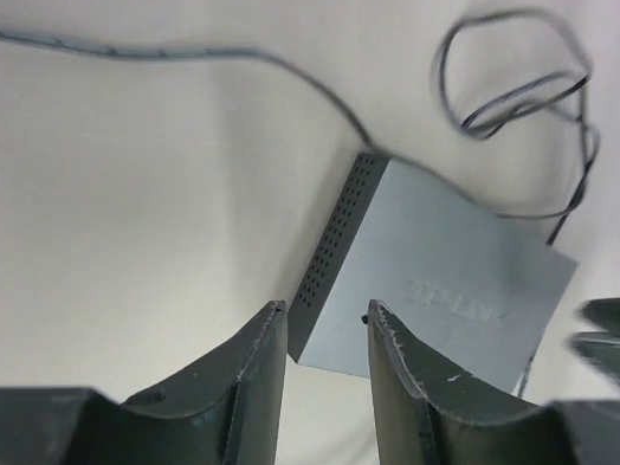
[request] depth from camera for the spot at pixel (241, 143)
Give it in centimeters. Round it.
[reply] 19 cm
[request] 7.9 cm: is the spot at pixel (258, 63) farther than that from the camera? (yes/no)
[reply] Yes
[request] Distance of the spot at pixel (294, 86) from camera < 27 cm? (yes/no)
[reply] Yes
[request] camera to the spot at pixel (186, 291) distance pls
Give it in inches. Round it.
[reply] 8 in
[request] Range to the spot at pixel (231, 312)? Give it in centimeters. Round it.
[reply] 21 cm
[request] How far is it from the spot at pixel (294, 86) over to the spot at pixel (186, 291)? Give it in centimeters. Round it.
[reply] 10 cm
